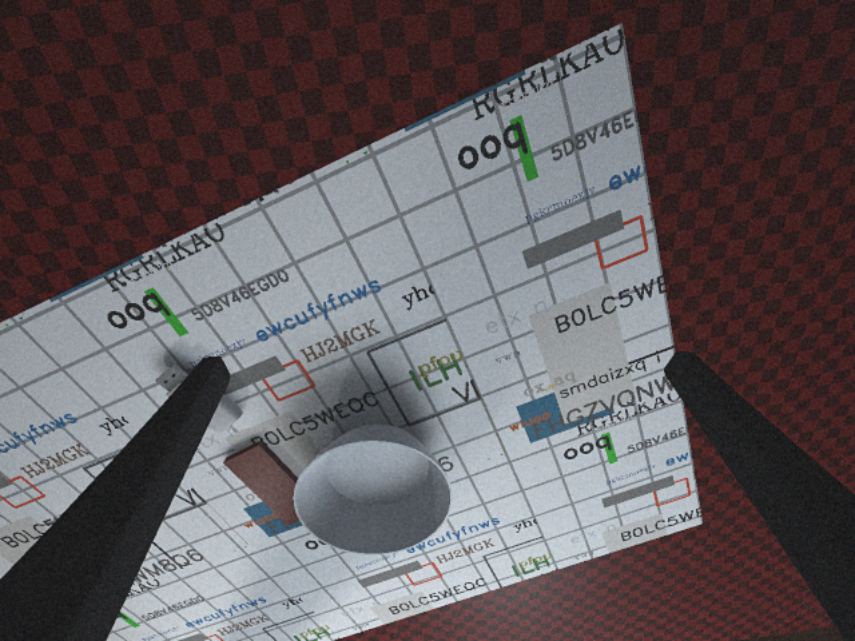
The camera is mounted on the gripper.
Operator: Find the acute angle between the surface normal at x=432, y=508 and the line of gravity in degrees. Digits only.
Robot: 66
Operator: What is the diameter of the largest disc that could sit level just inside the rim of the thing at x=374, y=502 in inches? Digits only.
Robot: 3.4
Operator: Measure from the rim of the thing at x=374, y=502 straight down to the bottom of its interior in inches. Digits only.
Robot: 1.0
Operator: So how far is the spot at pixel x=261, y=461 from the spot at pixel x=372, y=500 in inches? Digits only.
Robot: 2.9
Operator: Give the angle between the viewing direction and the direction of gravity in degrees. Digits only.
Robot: 23
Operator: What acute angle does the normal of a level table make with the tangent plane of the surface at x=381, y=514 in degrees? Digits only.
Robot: 28
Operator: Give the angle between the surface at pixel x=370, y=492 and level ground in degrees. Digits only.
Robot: 0
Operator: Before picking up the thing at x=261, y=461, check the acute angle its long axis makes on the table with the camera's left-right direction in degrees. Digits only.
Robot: 62
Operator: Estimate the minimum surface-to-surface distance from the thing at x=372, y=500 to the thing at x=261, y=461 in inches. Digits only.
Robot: 0.6
